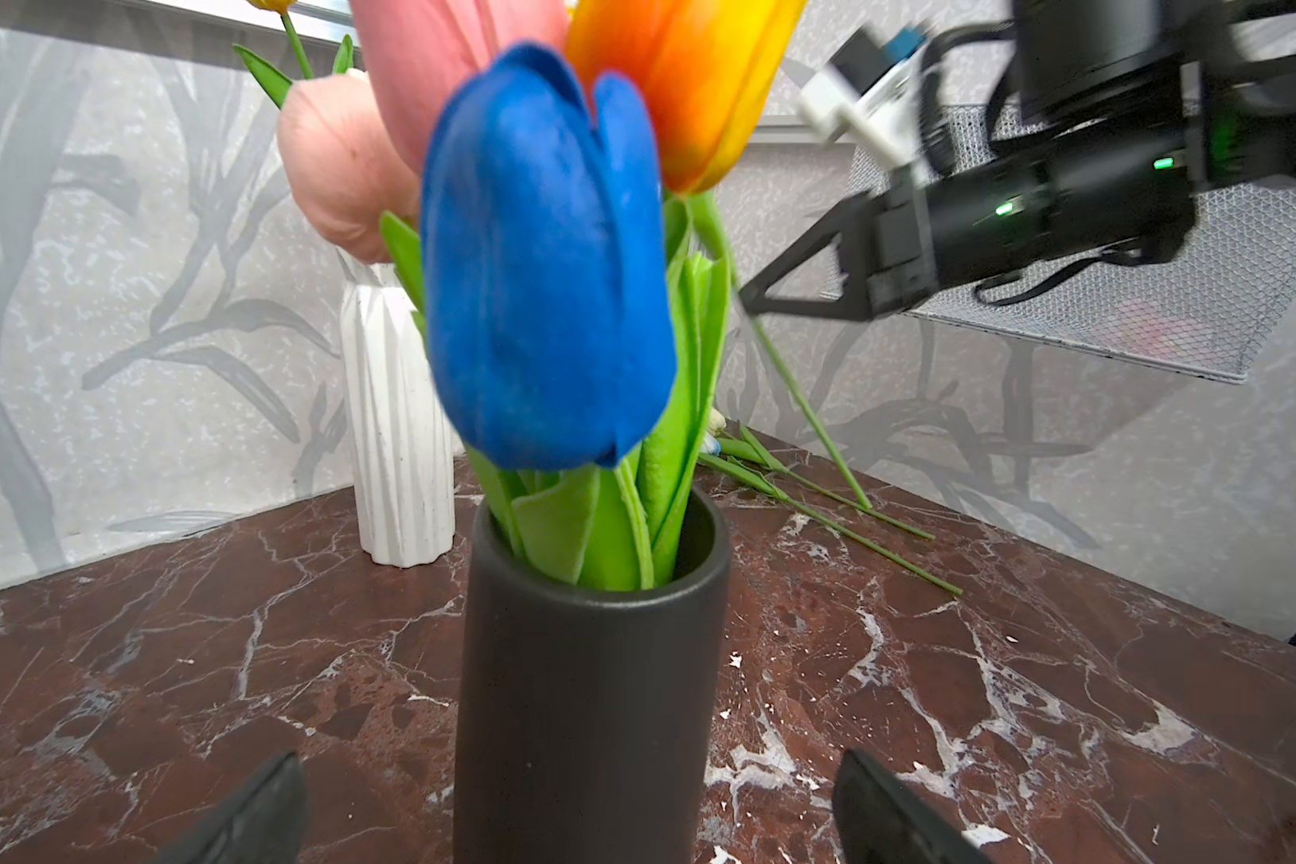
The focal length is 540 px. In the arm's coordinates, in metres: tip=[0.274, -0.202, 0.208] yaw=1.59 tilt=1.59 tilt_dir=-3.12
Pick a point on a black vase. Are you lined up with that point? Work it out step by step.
Black vase: at (585, 668)
Spot straight below the gripper: (565, 785)
Error right in the picture ≈ 0.005 m
Error up in the picture ≈ 0.027 m
Picture right, in the arm's axes = (cos(yaw), sin(yaw)) = (cos(1.59), sin(1.59)) = (-0.019, 1.000)
Picture up, in the arm's axes = (-sin(yaw), cos(yaw)) = (-1.000, -0.019)
Move = error right * picture right + error up * picture up = 0.005 * (-0.019, 1.000) + 0.027 * (-1.000, -0.019) = (-0.027, 0.004) m
Goal = tip + move = (0.274, -0.202) + (-0.027, 0.004) = (0.247, -0.198) m
Distance to move = sqrt((-0.027)^2 + 0.004^2) = 0.027 m
Lined up (within 0.02 m)? 0.027 >= 0.02, so no
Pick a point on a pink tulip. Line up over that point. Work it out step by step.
Pink tulip: at (352, 177)
Spot straight below the gripper: (565, 785)
Error right in the picture ≈ -0.054 m
Error up in the picture ≈ 0.080 m
Picture right, in the arm's axes = (cos(yaw), sin(yaw)) = (cos(1.59), sin(1.59)) = (-0.019, 1.000)
Picture up, in the arm's axes = (-sin(yaw), cos(yaw)) = (-1.000, -0.019)
Move = error right * picture right + error up * picture up = -0.054 * (-0.019, 1.000) + 0.080 * (-1.000, -0.019) = (-0.079, -0.056) m
Goal = tip + move = (0.274, -0.202) + (-0.079, -0.056) = (0.195, -0.258) m
Distance to move = sqrt((-0.079)^2 + (-0.056)^2) = 0.097 m
Lined up before moving (within 0.02 m)? 0.097 >= 0.02, so no
